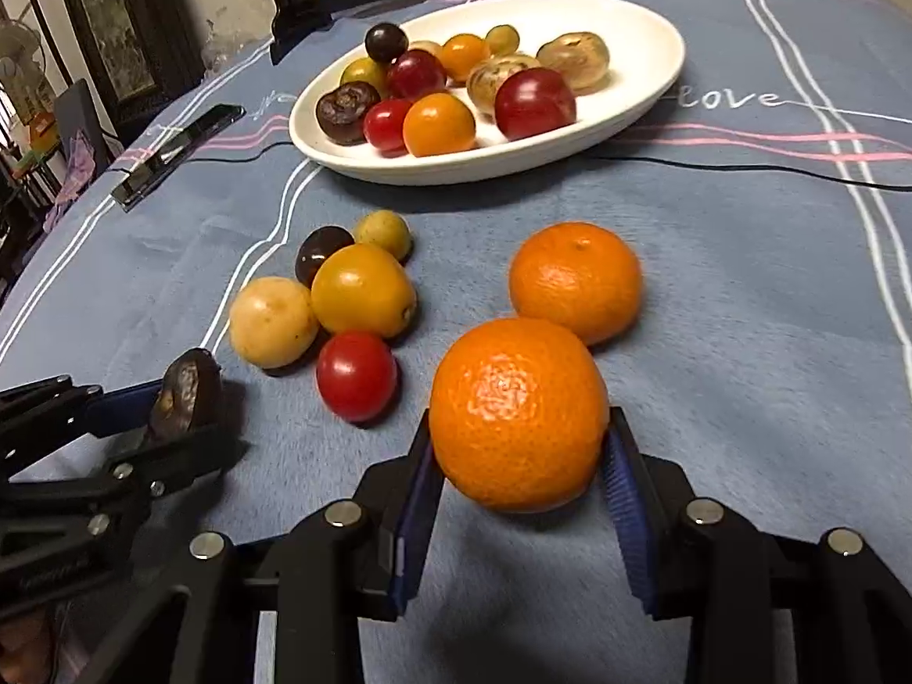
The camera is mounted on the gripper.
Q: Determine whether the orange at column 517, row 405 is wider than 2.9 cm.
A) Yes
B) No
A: A)
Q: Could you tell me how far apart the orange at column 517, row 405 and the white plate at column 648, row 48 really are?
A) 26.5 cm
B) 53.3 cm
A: A)
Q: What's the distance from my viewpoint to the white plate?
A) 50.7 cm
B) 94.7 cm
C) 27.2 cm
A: C)
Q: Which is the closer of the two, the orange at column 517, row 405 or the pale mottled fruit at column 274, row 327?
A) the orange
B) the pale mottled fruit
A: A)
